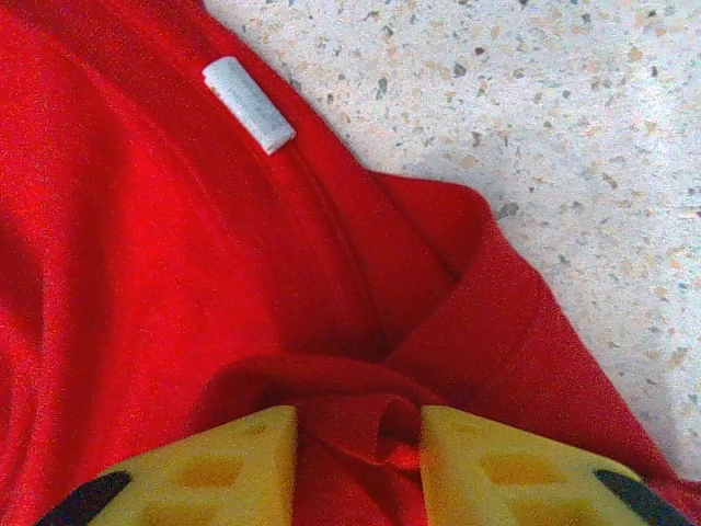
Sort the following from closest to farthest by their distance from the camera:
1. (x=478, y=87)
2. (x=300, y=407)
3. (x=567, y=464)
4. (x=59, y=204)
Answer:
(x=567, y=464) < (x=300, y=407) < (x=478, y=87) < (x=59, y=204)

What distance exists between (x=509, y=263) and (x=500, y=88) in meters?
0.045

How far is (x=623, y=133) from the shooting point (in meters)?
0.104

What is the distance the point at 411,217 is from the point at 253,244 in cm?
4.4

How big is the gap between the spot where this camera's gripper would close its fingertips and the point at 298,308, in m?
0.038

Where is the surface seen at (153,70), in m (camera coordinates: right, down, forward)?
(-0.055, -0.055, 0.119)

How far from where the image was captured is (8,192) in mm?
140

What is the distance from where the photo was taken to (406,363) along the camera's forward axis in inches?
3.67

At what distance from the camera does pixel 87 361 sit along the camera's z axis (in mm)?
139

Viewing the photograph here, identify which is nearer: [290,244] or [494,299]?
[494,299]

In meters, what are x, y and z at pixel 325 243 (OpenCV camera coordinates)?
(-0.007, -0.006, 0.115)

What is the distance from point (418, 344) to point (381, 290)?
2.4 centimetres

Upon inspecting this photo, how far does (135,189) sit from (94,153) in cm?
1.6

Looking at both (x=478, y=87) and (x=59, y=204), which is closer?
(x=478, y=87)

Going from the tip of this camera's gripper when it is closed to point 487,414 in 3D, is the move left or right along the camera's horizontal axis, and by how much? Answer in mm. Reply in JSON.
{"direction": "right", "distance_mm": 28}

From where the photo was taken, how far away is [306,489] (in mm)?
86

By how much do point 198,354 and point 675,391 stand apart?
137mm

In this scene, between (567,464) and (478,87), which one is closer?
(567,464)

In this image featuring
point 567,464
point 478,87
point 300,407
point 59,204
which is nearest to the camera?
point 567,464

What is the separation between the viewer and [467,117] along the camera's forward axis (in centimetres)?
11.1

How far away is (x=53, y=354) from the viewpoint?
136 millimetres

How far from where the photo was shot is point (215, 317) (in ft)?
0.432

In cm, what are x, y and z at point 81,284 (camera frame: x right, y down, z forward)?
(-8.6, 0.5, 13.6)

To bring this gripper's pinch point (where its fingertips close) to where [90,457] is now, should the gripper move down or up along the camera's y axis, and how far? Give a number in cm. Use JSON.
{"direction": "down", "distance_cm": 3.0}

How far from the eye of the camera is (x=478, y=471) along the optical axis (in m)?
0.064

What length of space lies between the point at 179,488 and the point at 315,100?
9.8 centimetres

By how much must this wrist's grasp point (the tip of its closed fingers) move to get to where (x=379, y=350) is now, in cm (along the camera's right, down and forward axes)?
(0.6, -1.3, 2.0)
